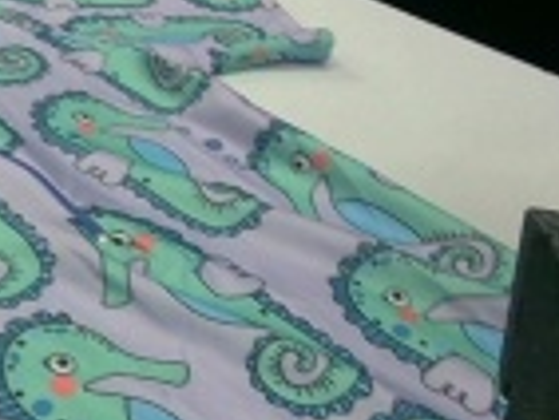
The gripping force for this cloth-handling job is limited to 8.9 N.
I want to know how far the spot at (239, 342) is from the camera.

11.3 in

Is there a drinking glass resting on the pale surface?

No, there is no drinking glass on the pale surface.

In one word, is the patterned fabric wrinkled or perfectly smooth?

Wrinkled.

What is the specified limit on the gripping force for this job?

8.9 N.

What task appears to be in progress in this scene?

The task appears to be handling or arranging a piece of patterned cloth on a pale surface.

